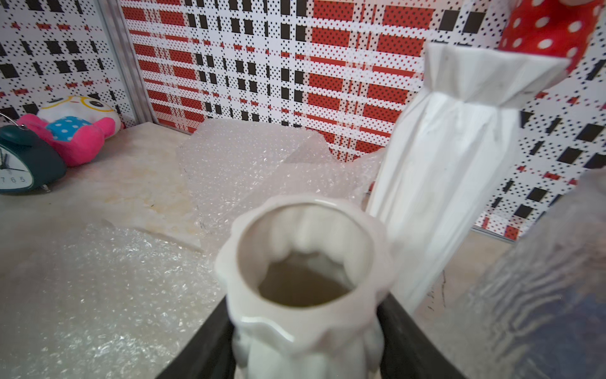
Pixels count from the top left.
Depth to the tall white ribbed vase seen at column 449, row 184, please. Measure in m.
Answer: 0.137 metres
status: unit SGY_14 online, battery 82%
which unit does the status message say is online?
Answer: Unit SGY_14
From the camera's point of view, how much farther is the surface at column 221, row 105 than the surface at column 497, row 139 (m)?
Answer: 0.401 metres
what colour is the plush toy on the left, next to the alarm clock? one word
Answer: Pink
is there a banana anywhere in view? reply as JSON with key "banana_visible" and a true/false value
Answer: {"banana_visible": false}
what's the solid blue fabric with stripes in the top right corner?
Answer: It's red with white polka dots
